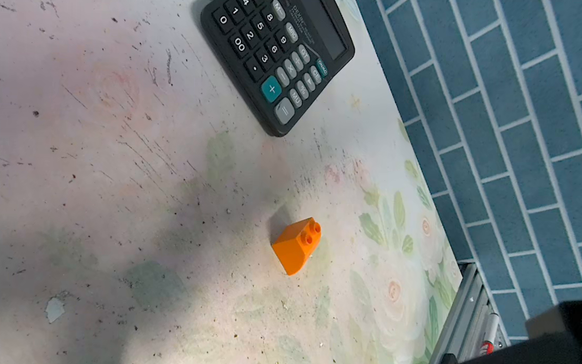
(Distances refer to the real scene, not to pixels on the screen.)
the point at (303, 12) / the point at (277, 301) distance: 10.4 inches
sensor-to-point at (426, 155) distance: 26.0 inches
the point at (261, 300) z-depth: 10.9 inches
